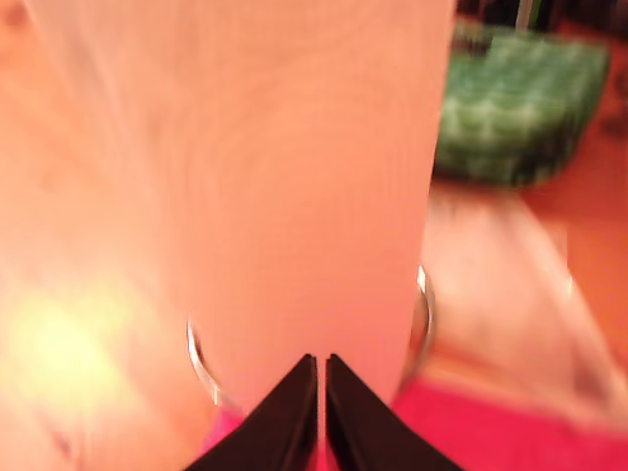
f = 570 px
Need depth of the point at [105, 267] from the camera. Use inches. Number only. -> 13.9
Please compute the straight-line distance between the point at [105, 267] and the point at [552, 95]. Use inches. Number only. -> 11.2
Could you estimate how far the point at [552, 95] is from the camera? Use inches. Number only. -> 13.3
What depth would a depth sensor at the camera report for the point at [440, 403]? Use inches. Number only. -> 11.0
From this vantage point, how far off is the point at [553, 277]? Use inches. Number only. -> 12.6
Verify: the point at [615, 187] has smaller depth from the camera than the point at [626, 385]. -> no
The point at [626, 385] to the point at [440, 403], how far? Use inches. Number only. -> 3.5
